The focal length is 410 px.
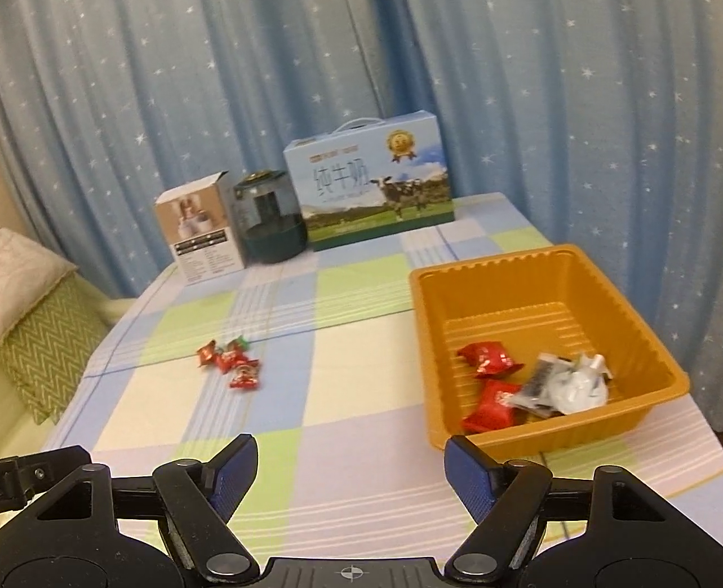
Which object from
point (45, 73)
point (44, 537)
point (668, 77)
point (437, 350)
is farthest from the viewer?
point (45, 73)

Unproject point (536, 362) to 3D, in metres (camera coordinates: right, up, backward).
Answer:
(0.184, -0.068, -0.412)

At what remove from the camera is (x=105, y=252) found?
1398 millimetres

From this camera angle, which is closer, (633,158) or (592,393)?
(592,393)

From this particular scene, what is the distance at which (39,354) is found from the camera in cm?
104.9

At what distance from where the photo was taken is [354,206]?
2.476 ft

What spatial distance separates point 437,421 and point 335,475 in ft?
0.38

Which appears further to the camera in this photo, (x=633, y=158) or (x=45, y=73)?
(x=45, y=73)

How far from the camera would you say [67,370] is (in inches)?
43.80

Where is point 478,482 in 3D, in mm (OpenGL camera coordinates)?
(29, -46, -94)

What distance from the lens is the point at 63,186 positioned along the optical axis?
1251mm

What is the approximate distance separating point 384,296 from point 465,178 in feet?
1.50

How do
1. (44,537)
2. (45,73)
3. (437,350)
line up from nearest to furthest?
(44,537)
(437,350)
(45,73)

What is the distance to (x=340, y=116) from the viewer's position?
84.5cm

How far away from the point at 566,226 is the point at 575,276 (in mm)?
540

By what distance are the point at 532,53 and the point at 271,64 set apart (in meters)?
0.59

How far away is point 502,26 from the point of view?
716 millimetres

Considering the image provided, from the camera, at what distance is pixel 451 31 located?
0.75 meters

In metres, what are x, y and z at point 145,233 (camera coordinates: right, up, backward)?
(-0.740, 0.224, -1.318)

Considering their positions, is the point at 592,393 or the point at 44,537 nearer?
the point at 44,537

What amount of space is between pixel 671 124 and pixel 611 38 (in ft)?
0.81

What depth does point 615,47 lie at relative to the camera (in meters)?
0.65

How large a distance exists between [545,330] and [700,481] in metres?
0.25
